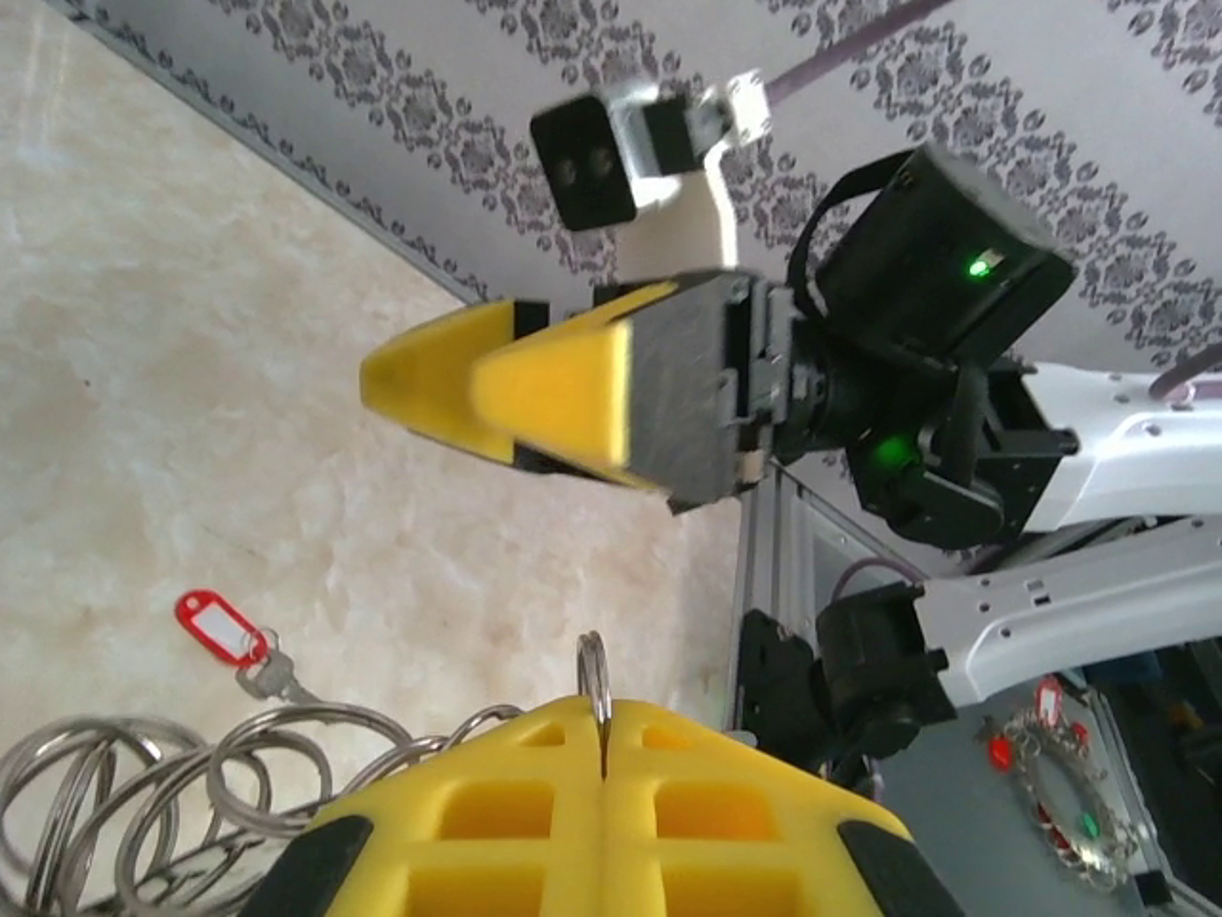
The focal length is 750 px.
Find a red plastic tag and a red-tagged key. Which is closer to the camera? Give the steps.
Red plastic tag: pixel (1054, 711), depth ≈ 80.4 cm
Red-tagged key: pixel (210, 619), depth ≈ 36.3 cm
Depths: 36.3 < 80.4
Closer to the camera: red-tagged key
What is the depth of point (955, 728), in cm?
69.0
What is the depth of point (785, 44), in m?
0.554
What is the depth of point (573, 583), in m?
0.521
